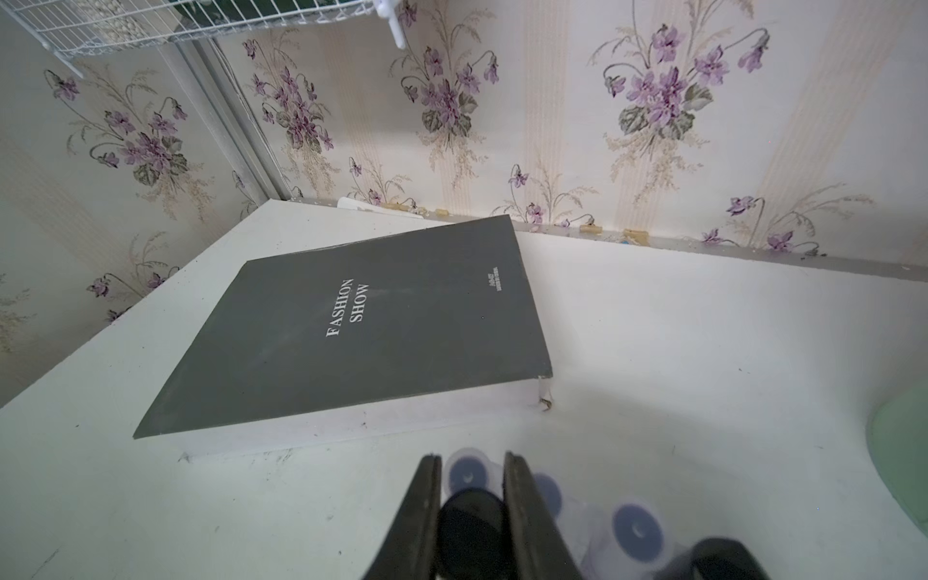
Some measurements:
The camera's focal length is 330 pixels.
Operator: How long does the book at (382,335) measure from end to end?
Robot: 10.6 in.
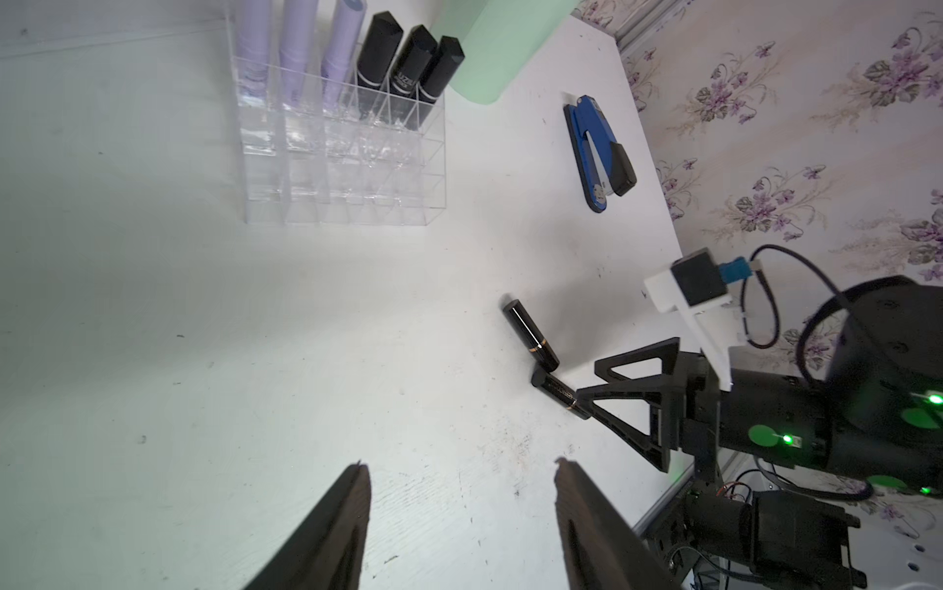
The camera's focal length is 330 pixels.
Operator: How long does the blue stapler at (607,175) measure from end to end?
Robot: 5.4 in.
